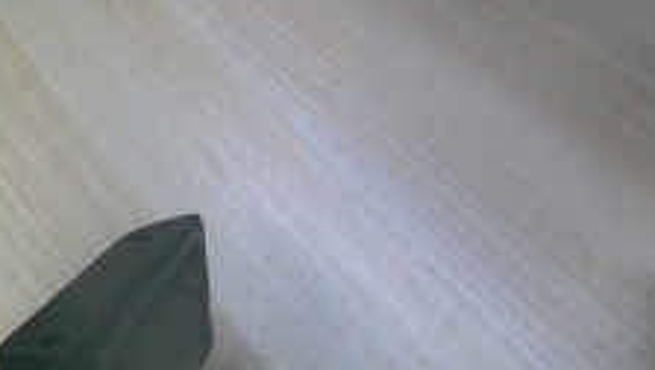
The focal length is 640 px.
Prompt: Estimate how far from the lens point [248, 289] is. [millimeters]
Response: The camera is 114mm from point [248, 289].

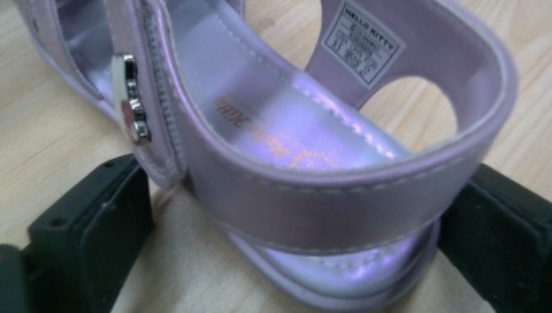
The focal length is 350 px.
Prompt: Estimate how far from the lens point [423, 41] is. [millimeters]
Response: The camera is 77mm from point [423, 41].

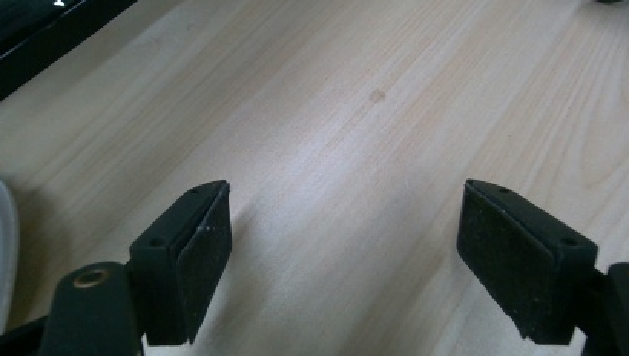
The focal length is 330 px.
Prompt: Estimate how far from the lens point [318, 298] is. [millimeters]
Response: The camera is 106mm from point [318, 298].

